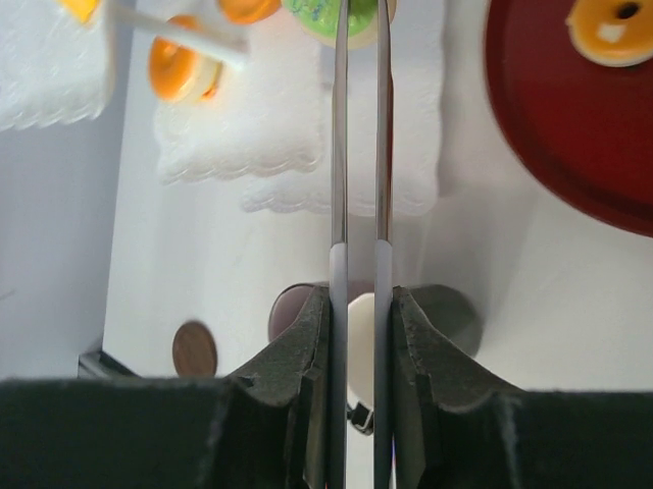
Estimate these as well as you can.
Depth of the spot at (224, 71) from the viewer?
about 0.357 m

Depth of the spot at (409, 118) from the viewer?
about 0.396 m

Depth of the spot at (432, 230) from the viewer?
about 0.389 m

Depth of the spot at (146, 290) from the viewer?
about 0.682 m

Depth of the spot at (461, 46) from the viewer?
about 0.367 m

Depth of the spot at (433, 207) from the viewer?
about 0.387 m

